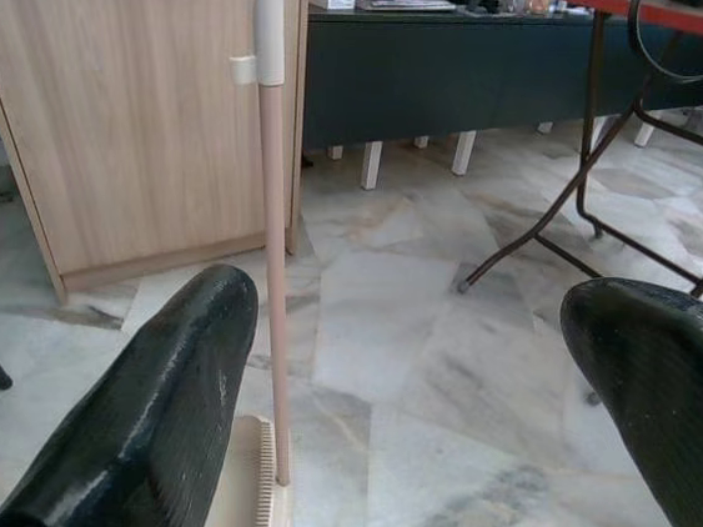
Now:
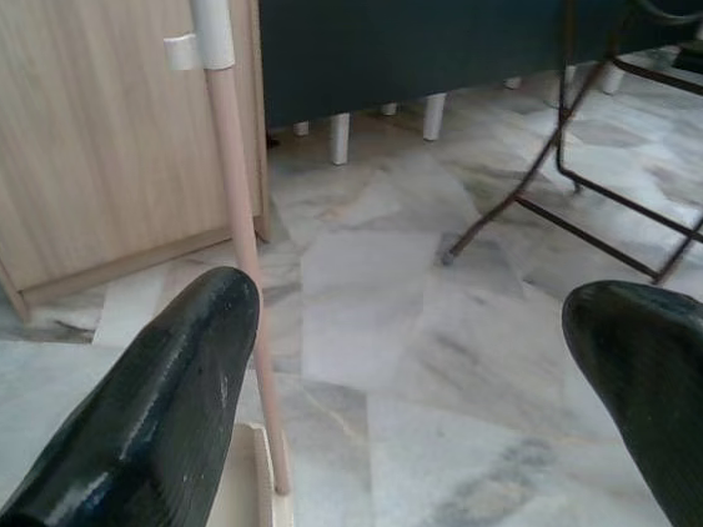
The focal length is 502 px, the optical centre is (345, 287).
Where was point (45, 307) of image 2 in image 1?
[82, 293]
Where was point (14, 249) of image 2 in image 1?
[62, 235]
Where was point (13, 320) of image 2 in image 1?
[51, 301]
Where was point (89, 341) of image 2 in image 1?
[117, 328]
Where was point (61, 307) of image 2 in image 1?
[97, 294]
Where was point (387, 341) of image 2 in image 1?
[397, 358]
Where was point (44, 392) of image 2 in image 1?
[72, 369]
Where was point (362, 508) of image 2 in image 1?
[356, 510]
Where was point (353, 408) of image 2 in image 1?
[358, 417]
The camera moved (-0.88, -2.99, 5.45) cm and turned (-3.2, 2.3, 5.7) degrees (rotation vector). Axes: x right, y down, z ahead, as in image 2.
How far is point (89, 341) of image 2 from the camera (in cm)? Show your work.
Match in image 1: (117, 328)
Lens distortion: small
With the camera's turn undone = (117, 328) rotated by (3.2, -2.3, -5.7) degrees = (97, 324)
Parallax in y = 324 − 341 = -17 px
Pixels from centre = 324 − 287 = 37 px
Depth = (focal length × move down − pixels from centre × move ahead) ÷ parallax = (502 × (-2.99) − 37 × 5.45) ÷ (-17) = (-1500.98 − 201.65) ÷ (-17) = -1702.63 ÷ (-17) = 100.2 cm
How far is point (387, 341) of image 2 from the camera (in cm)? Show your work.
Match in image 1: (397, 358)
Lens distortion: small
With the camera's turn undone = (397, 358) rotated by (3.2, -2.3, -5.7) degrees = (382, 325)
Parallax in y = 325 − 341 = -16 px
Pixels from centre = 325 − 287 = 38 px
Depth = (focal length × move down − pixels from centre × move ahead) ÷ parallax = (502 × (-2.99) − 38 × 5.45) ÷ (-16) = (-1500.98 − 207.1) ÷ (-16) = -1708.08 ÷ (-16) = 106.8 cm
